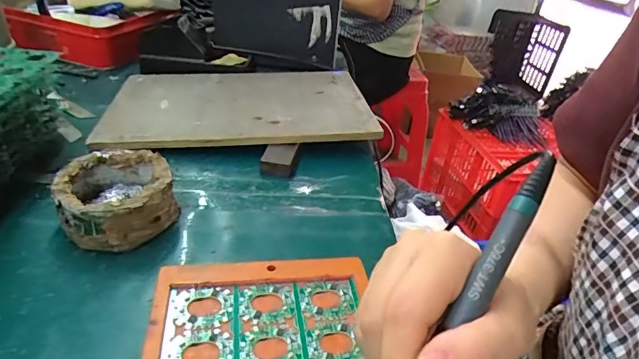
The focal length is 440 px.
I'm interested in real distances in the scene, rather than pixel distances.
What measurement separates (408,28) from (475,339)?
54.73 inches

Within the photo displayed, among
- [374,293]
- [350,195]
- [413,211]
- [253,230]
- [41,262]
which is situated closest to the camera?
[374,293]

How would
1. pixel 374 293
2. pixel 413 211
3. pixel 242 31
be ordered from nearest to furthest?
pixel 374 293 → pixel 242 31 → pixel 413 211

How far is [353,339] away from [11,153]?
1.034ft

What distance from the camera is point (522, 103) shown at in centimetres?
134.4

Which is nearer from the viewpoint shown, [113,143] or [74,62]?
[113,143]

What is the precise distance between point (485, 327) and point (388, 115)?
143.5 centimetres

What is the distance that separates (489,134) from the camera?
51.97 inches

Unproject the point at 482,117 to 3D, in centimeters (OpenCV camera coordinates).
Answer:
(49.8, -19.0, 134.1)

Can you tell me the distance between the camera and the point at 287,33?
67.0cm

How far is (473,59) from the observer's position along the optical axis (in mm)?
2724

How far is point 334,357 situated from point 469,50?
2733mm

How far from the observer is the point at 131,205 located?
313mm

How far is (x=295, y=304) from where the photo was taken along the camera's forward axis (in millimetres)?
284

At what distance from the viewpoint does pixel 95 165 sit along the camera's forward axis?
36.0cm

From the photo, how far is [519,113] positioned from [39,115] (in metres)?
1.273

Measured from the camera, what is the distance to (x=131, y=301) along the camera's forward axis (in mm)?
286

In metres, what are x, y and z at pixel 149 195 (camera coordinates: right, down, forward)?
(-0.125, 0.012, 0.323)

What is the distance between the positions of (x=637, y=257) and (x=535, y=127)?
4.108 ft

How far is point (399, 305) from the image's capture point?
18.1 centimetres

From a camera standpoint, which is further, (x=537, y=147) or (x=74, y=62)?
(x=537, y=147)

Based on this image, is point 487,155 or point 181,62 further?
point 487,155

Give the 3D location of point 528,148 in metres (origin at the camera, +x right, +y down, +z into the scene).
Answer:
(0.620, -0.092, 1.302)
